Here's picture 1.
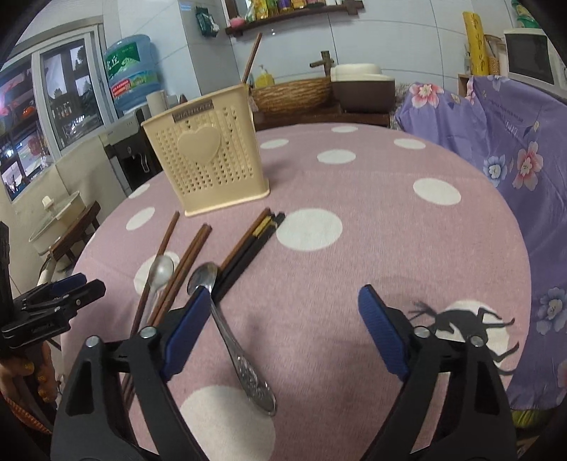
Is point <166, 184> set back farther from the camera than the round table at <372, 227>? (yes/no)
yes
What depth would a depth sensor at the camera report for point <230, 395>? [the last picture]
11.0 centimetres, roughly.
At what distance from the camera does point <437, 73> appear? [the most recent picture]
Its depth is about 71.0 centimetres.
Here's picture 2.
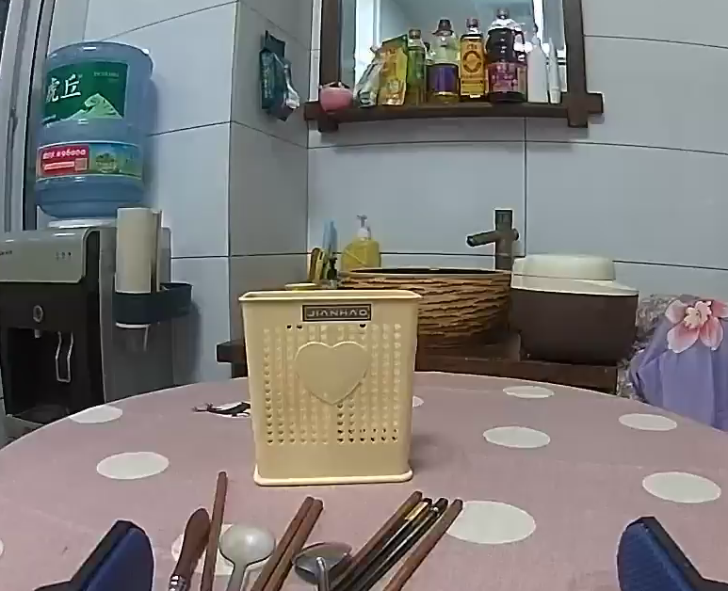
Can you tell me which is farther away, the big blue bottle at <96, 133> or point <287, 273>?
Point <287, 273> is more distant.
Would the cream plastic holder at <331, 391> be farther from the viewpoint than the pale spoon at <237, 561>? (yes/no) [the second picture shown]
yes
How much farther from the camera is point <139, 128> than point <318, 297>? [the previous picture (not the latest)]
I'd say 55.0 centimetres.
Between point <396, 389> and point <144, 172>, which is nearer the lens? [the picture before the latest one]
That would be point <396, 389>.
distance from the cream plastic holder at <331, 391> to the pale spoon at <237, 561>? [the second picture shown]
They're about 16.5 centimetres apart.
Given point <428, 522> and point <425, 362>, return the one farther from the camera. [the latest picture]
Point <425, 362> is the farther one.
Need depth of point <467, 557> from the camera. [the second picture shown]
I'd say 33.5 centimetres.
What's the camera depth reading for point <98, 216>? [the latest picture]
113.7 centimetres from the camera.
